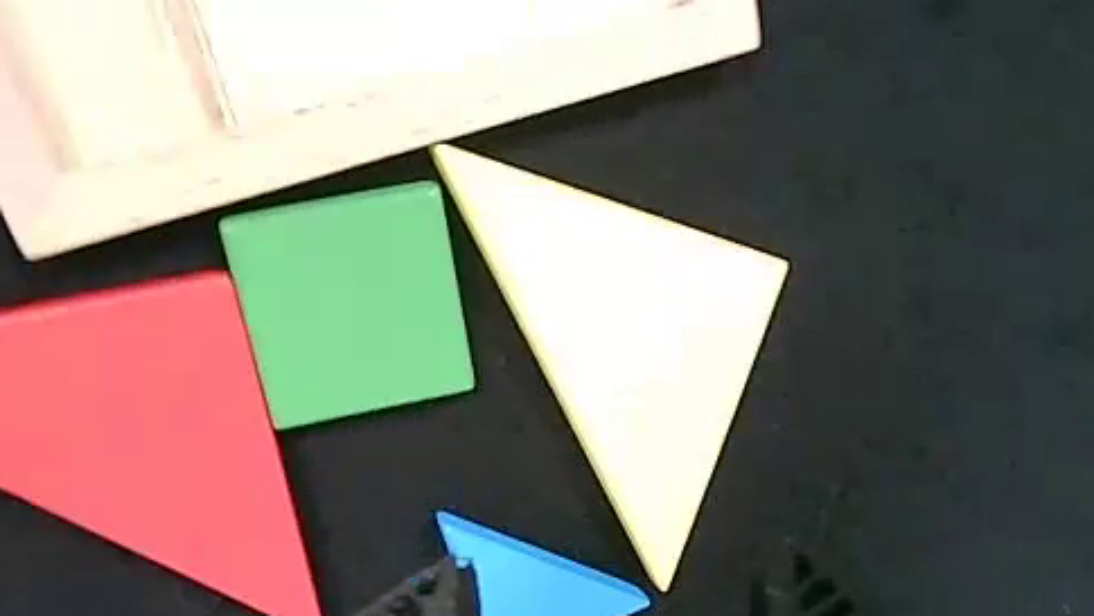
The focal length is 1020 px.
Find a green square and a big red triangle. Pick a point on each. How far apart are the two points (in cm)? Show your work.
Green square: at (350, 301), depth: about 17.0 cm
Big red triangle: at (102, 436), depth: about 16.6 cm
Gap across the image: about 4.5 cm
Depth gap = 17.0 - 16.6 = 0.4 cm
Distance = sqrt(gap across the image^2 + depth gap^2) = sqrt(4.5^2 + 0.4^2) = 4.5 cm
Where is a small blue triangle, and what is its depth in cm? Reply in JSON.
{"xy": [533, 596], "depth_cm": 19.7}
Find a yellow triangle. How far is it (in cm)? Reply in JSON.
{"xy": [630, 335], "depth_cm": 18.7}
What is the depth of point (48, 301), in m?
0.162
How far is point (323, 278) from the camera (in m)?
0.168
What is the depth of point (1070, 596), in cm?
25.2
